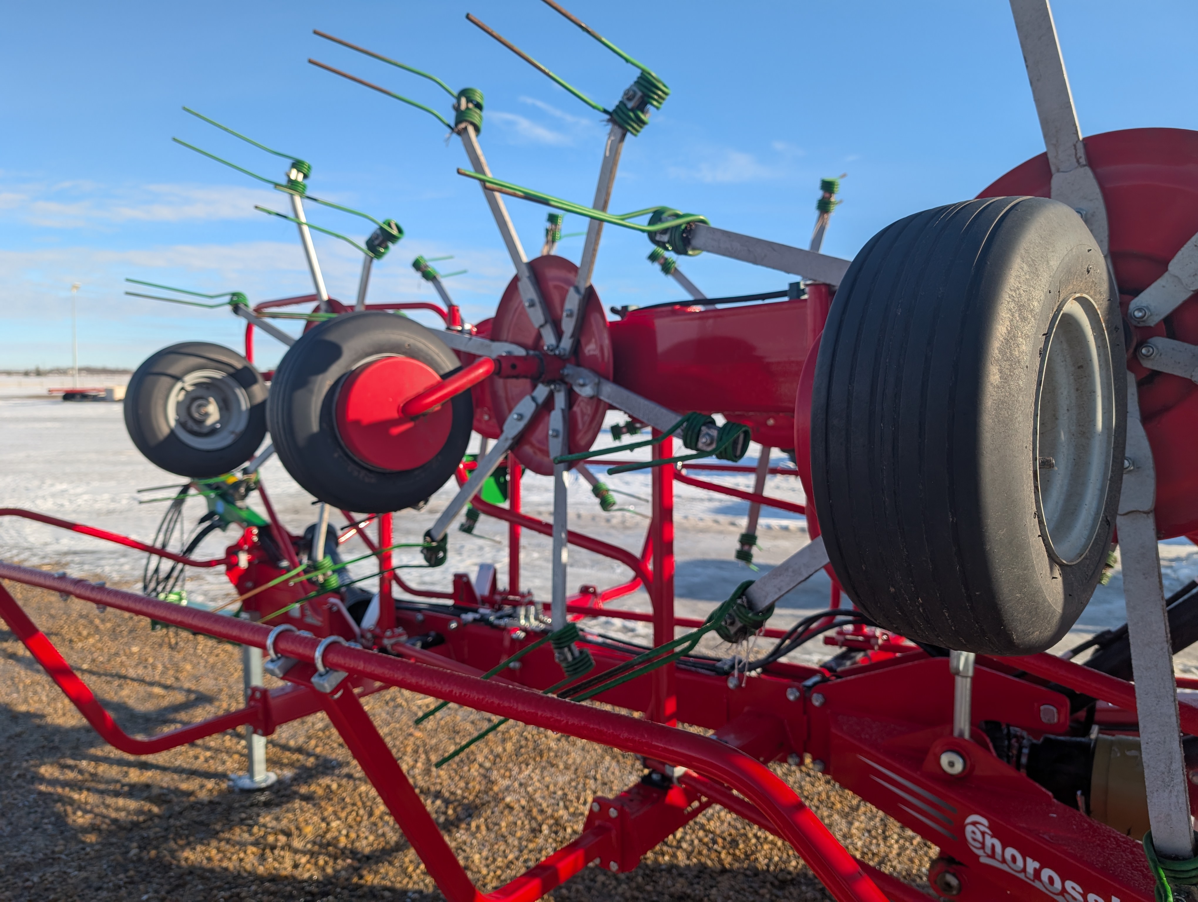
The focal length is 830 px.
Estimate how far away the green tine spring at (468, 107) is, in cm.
207.4
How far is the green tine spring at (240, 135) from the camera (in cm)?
267.4
